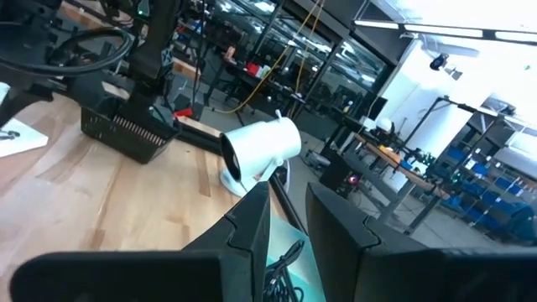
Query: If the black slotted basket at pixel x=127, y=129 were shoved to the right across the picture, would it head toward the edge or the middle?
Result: the middle
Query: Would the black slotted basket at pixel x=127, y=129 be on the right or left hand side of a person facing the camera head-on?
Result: right
